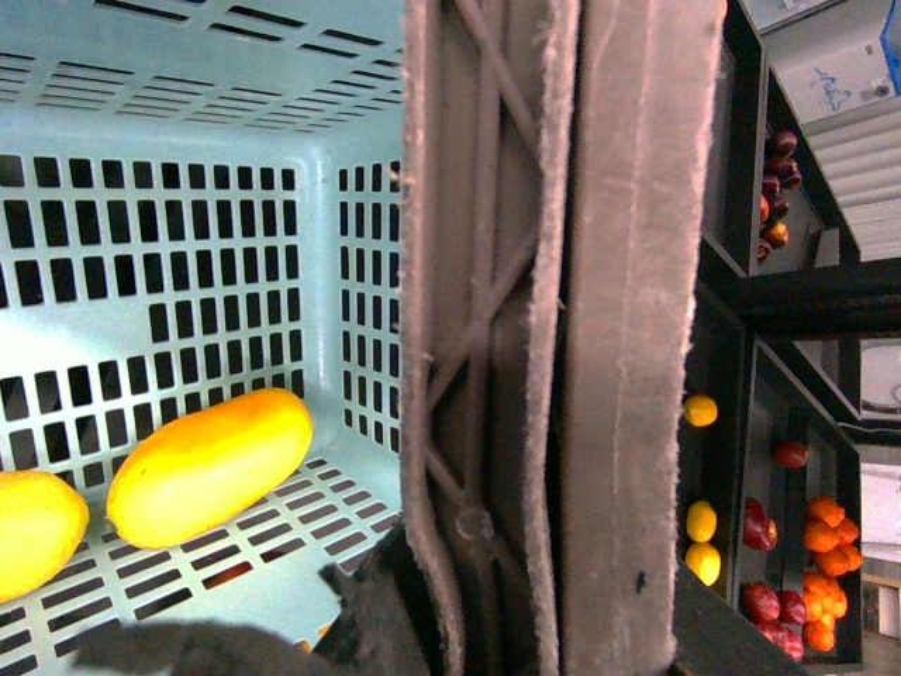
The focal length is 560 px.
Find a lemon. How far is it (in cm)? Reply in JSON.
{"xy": [31, 530], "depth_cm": 24.6}
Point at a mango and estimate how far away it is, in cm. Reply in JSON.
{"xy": [211, 464], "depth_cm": 28.3}
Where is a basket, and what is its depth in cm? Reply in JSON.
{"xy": [169, 85], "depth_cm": 22.1}
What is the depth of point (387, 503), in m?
0.33
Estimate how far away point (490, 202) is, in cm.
7.2
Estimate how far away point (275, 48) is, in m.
0.19
